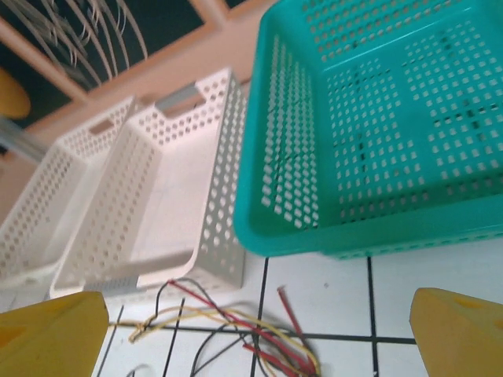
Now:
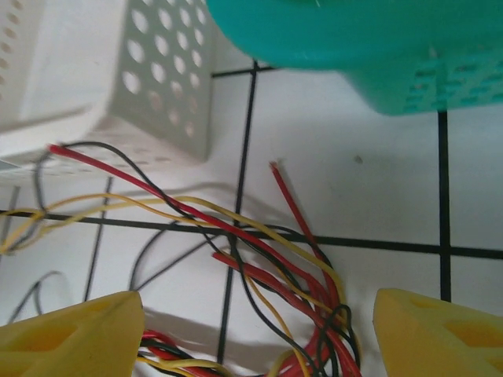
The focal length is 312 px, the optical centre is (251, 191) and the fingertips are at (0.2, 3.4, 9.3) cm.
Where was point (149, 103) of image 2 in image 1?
[211, 257]
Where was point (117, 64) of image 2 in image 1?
[199, 242]
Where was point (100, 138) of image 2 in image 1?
[189, 276]
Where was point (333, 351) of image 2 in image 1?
out of view
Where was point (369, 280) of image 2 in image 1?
[333, 360]
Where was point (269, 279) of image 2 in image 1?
[277, 362]
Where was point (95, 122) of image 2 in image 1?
[189, 269]
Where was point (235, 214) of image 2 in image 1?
[258, 320]
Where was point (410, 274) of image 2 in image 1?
[356, 355]
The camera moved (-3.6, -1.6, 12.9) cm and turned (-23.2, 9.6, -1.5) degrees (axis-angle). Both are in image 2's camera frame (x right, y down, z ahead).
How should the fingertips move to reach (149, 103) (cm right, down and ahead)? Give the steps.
Match in image 1: (211, 257)
Lens distortion: small
With the camera's turn undone = (211, 257) rotated by (23.2, -9.6, 1.5) degrees = (156, 127)
Shift in y = 127 - 103 = 24 px
Pixels from centre = 127 - 191 = -64 px
Depth = (focal length * move down - pixels from centre * move ahead) / shift = (312 * (-1.6) - (-64) * 12.9) / 24 = (-499.2 - (-825.6)) / 24 = 326.4 / 24 = 13.6 cm
Right of the camera = (x - centre x) * depth / focal length = (149 - 251) * 13.6 / 312 = -4.4 cm
Down from the camera = (y - centre y) * depth / focal length = (103 - 191) * 13.6 / 312 = -3.8 cm
From the fingertips = (right, down, depth) - fingertips = (-4.4, -3.8, 13.6) - (0.2, 3.4, 9.3) = (-4.6, -7.2, 4.3) cm
Between the fingers? no
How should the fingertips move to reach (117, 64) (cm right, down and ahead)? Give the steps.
Match in image 1: (199, 242)
Lens distortion: small
With the camera's turn undone = (199, 242) rotated by (23.2, -9.6, 1.5) degrees = (141, 111)
Shift in y = 111 - 64 = 47 px
Pixels from centre = 111 - 191 = -80 px
Depth = (focal length * move down - pixels from centre * move ahead) / shift = (312 * (-1.6) - (-80) * 12.9) / 47 = (-499.2 - (-1032)) / 47 = 532.8 / 47 = 11.3 cm
Right of the camera = (x - centre x) * depth / focal length = (117 - 251) * 11.3 / 312 = -4.9 cm
Down from the camera = (y - centre y) * depth / focal length = (64 - 191) * 11.3 / 312 = -4.6 cm
From the fingertips = (right, down, depth) - fingertips = (-4.9, -4.6, 11.3) - (0.2, 3.4, 9.3) = (-5.1, -8.0, 2.0) cm
Between the fingers? no
